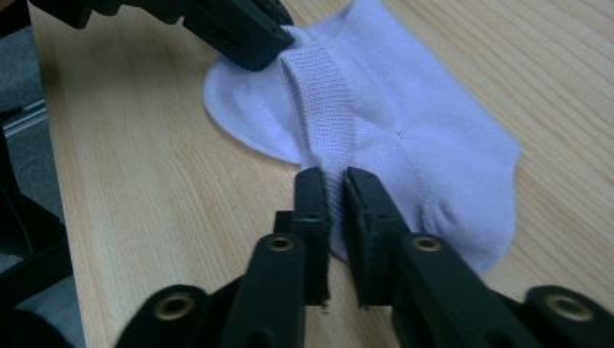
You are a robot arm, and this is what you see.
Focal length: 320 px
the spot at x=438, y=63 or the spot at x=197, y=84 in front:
The spot at x=438, y=63.
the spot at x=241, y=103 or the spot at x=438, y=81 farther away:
The spot at x=241, y=103.
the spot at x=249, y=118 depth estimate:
13.2 cm.
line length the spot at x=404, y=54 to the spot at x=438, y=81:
2.8 cm.
